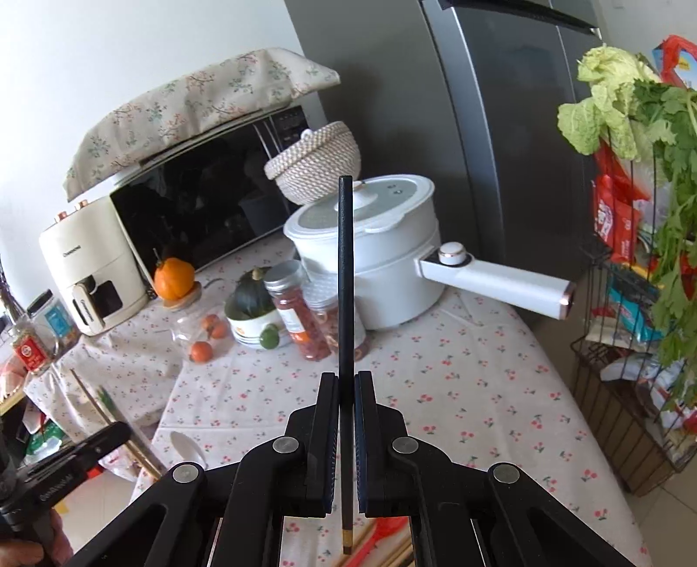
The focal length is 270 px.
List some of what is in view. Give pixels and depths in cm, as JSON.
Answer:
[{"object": "long handle", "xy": [501, 279], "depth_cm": 34.4}, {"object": "red spoon", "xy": [386, 527], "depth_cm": 24.6}, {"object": "black chopstick", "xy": [345, 262], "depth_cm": 11.6}, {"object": "white pot", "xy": [384, 266], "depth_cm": 42.5}]

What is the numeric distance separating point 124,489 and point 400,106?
1.276 metres

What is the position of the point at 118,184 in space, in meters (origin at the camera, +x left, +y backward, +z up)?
(0.458, -0.490, 0.215)

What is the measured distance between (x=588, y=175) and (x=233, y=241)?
3.301ft

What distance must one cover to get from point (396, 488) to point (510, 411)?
0.307 metres

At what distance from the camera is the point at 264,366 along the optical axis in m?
0.508

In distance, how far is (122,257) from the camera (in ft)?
2.028

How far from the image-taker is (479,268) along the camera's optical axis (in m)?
0.373

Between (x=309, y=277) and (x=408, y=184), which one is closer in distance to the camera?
(x=309, y=277)

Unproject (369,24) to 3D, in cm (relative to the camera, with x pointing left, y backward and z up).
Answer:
(-4.3, -52.8, 59.7)

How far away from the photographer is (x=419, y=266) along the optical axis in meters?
0.434

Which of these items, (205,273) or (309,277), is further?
(205,273)

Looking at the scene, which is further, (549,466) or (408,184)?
(408,184)

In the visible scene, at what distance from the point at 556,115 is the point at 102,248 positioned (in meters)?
1.106

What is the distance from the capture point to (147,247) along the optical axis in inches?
22.34

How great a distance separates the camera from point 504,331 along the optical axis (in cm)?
41.3

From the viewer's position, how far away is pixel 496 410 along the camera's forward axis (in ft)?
1.049

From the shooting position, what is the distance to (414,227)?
0.417 m
